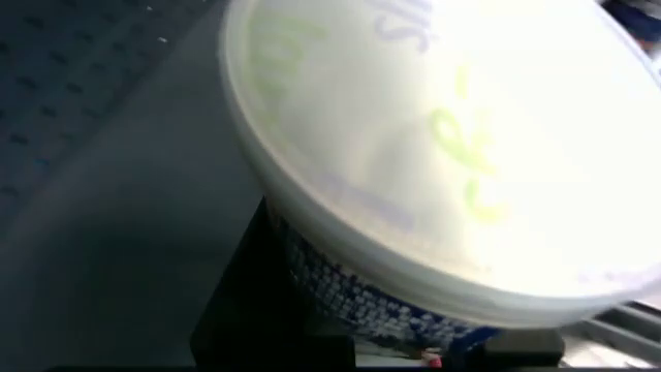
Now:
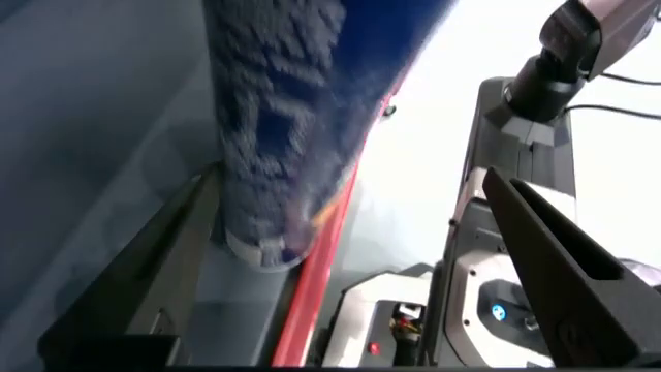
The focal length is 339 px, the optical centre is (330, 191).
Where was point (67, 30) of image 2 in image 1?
[154, 120]
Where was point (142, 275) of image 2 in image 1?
on the gripper
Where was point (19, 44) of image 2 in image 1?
[109, 141]
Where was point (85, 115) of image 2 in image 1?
[182, 225]
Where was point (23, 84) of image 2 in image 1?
[117, 190]
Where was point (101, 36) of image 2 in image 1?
[189, 126]
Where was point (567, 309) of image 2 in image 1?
on the gripper
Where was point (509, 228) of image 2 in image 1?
on the gripper
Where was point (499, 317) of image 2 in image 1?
out of view
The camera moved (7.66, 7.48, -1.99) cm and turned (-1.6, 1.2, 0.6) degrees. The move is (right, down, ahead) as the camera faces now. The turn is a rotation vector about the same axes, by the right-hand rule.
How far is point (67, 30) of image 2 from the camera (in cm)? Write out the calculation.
In image 1: (154, 120)
Lens distortion: small
Without the rotation = (154, 120) rotated by (1.6, -1.2, -0.6) degrees = (143, 111)
Shift in y = 111 - 30 = 81 px
Pixels from centre = 111 - 191 = -80 px
Depth = (focal length * move down - pixels from centre * move ahead) / shift = (339 * 7.48 - (-80) * (-1.99)) / 81 = (2535.72 - 159.2) / 81 = 2376.52 / 81 = 29.3 cm
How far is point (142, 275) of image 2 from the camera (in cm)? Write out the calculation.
In image 1: it moves with the camera, so can't triangulate
Estimated depth ≈ 8.0 cm
